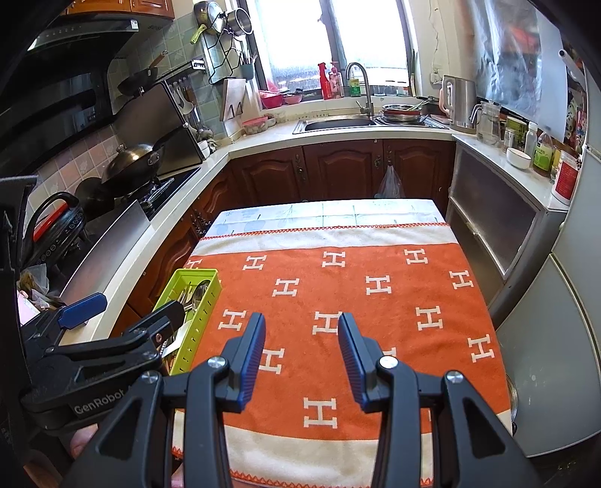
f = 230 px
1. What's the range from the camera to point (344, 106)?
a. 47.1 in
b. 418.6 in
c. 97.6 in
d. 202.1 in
a
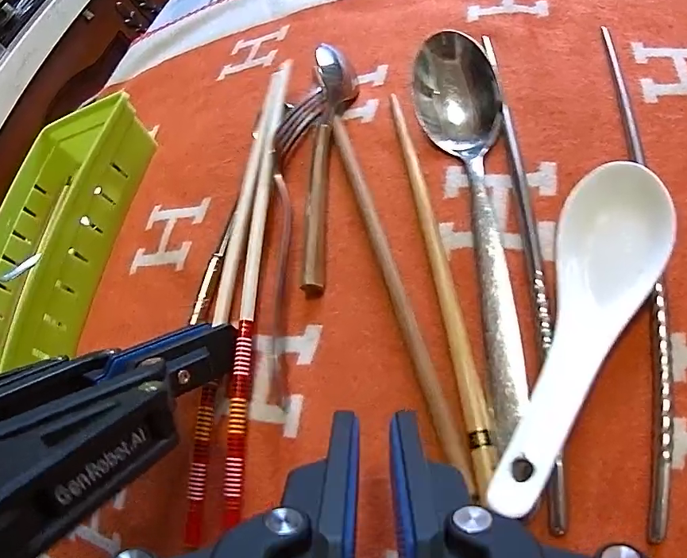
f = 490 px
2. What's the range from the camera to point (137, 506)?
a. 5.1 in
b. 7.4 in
b
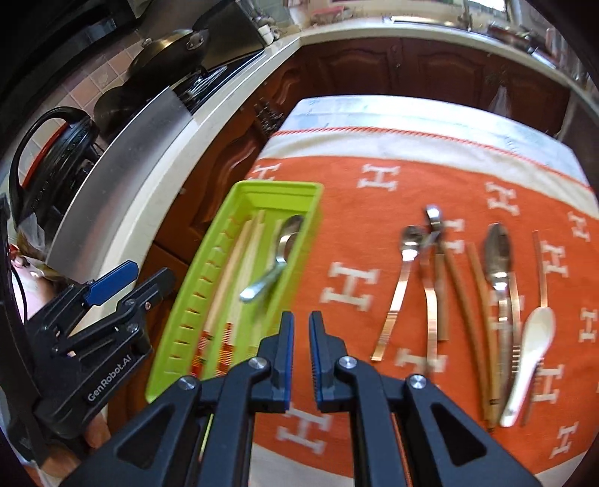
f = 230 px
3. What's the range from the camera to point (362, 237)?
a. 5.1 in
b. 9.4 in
b
